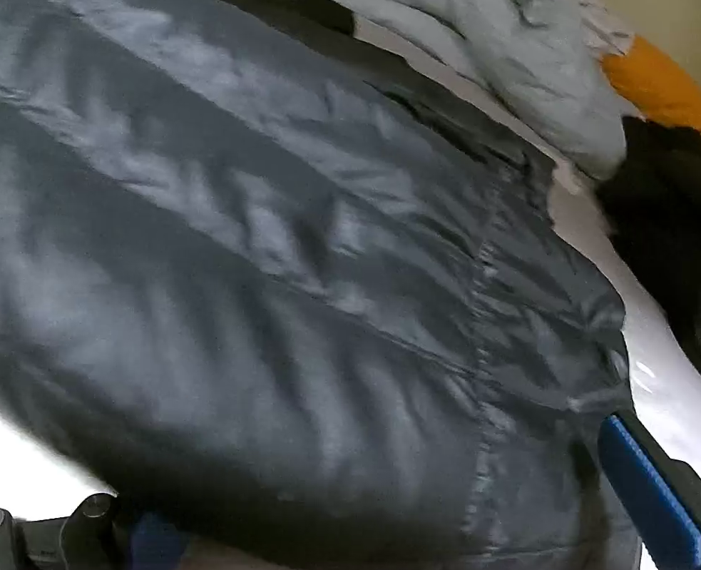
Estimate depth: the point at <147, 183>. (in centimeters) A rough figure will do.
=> 9 cm
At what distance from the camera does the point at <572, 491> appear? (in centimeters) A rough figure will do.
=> 10 cm
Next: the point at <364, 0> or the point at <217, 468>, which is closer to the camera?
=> The point at <217, 468>
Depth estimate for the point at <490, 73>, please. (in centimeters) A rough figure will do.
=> 57 cm
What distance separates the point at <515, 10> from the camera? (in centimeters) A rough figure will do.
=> 52 cm
